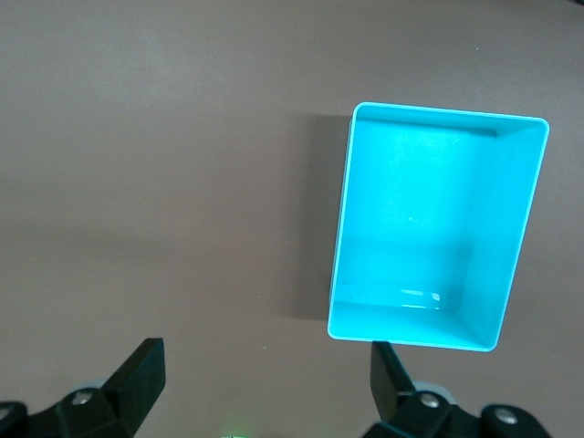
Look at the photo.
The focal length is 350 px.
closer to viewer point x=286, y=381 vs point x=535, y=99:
point x=535, y=99
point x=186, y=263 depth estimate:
59 cm
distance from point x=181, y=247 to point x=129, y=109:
23 cm
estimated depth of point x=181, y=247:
58 cm
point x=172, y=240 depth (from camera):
58 cm
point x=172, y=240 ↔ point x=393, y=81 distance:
43 cm
